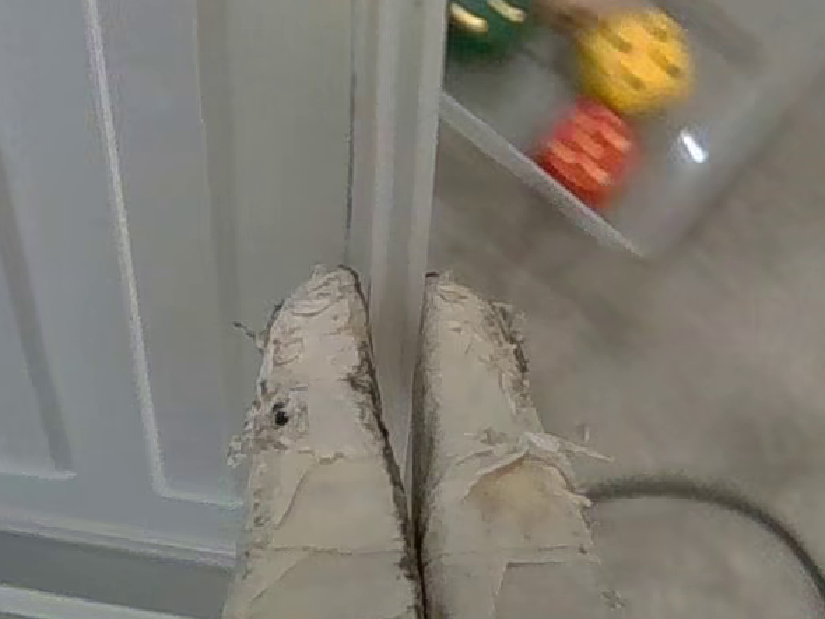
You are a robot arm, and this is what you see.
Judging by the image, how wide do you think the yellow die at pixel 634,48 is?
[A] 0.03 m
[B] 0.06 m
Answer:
[B] 0.06 m
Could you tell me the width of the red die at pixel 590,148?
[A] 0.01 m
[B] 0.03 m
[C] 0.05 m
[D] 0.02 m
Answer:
[C] 0.05 m
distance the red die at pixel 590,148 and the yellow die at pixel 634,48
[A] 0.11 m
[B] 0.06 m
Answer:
[B] 0.06 m
